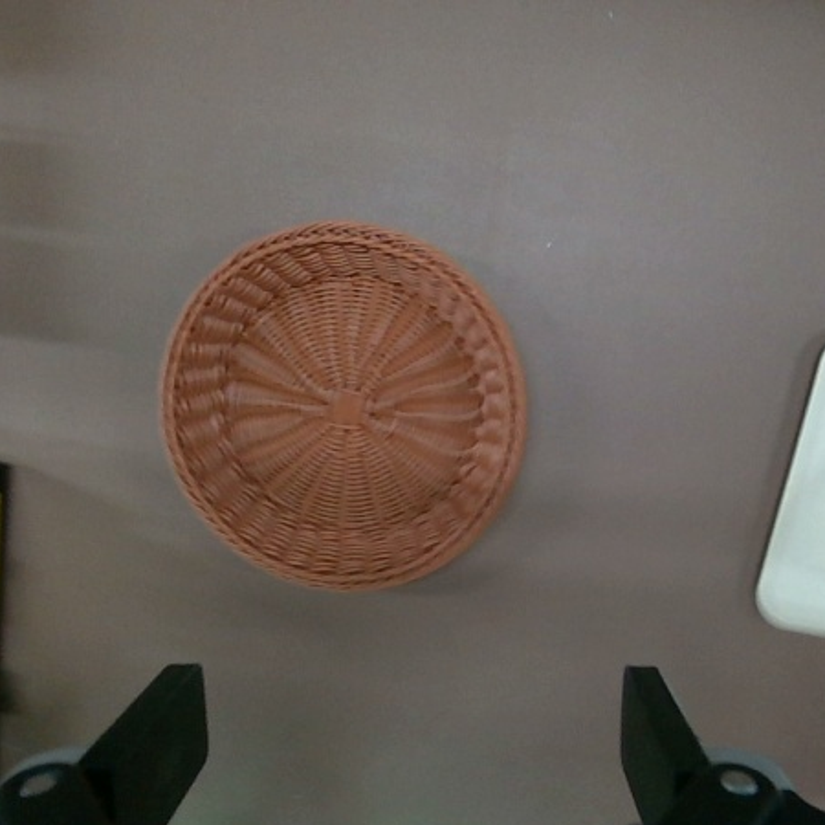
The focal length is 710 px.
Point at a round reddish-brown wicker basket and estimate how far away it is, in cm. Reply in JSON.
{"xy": [343, 384], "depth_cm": 60.3}
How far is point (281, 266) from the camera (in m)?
0.56
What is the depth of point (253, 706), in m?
0.67
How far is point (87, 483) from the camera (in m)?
0.64
